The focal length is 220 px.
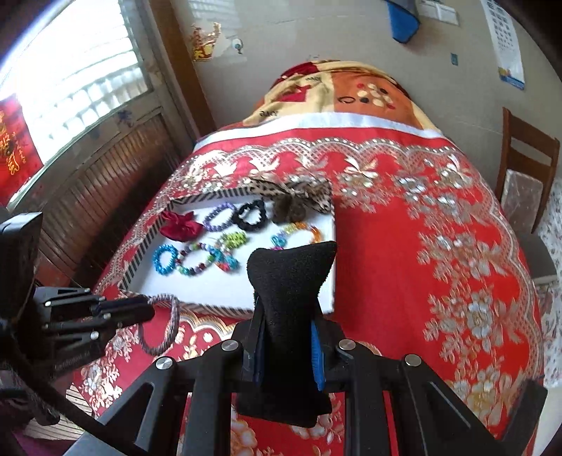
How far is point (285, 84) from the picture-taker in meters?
0.574

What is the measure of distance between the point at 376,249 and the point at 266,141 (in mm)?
378

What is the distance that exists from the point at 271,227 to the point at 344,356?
28.0 centimetres

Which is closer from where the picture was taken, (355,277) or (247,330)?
(247,330)

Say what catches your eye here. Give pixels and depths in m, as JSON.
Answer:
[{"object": "black pouch", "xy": [288, 281], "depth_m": 0.108}]

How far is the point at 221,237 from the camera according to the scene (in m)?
0.338

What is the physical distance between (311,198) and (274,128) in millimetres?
295

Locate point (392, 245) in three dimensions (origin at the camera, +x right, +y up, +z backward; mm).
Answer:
(152, 5, -273)

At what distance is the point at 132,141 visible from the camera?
0.518 m

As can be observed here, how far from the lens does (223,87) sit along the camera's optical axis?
2.273 feet

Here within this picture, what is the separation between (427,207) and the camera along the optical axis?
302 millimetres

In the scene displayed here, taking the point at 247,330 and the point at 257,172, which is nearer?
the point at 247,330

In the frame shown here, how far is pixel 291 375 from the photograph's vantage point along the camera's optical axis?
0.091m

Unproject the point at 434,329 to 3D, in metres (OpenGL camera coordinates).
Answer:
(0.170, -0.091, -0.188)

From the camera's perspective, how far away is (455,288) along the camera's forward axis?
0.684ft

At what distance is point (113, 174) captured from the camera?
0.479 metres

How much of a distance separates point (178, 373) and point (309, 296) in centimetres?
6.8
